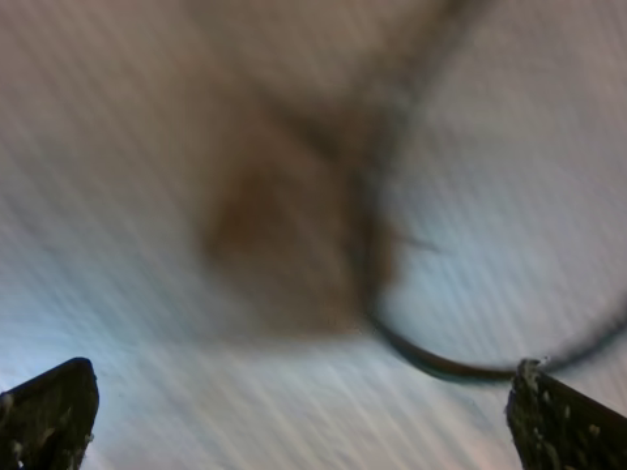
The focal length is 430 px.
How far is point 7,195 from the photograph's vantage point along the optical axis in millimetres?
123

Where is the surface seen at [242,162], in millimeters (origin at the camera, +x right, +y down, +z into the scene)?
(-21, -22, 127)

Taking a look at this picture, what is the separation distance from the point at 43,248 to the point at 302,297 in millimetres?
81

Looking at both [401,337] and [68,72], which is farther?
[401,337]

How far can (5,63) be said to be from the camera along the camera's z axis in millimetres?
115

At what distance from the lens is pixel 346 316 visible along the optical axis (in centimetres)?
14.1

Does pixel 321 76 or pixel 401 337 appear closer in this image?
pixel 321 76

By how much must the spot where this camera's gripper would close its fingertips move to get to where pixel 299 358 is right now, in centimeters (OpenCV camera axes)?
(-0.3, 0.8, 4.8)

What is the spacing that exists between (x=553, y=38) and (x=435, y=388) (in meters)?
0.12

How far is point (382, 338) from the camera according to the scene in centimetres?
14.4

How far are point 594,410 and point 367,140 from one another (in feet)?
0.29

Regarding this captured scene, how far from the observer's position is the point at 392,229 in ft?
0.45

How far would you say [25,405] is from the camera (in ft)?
0.23

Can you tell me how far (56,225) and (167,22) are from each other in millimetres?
68

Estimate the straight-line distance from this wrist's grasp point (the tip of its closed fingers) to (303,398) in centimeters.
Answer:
5.6

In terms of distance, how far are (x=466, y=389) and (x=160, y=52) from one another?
0.15 m

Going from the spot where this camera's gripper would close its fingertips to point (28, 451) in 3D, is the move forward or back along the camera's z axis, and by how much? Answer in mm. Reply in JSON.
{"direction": "back", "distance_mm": 21}

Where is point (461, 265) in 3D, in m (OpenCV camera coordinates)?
(0.049, 0.010, 0.141)

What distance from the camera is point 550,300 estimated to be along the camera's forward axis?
0.15 m

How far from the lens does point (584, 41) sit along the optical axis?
0.424ft

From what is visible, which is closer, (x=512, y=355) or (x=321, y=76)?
(x=321, y=76)

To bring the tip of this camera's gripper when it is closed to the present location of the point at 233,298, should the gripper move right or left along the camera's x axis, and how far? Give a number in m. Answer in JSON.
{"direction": "left", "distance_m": 0.024}

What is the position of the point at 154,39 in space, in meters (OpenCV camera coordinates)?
(-0.045, -0.055, 0.118)

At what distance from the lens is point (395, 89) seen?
0.13m

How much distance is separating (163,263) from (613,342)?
0.524 feet
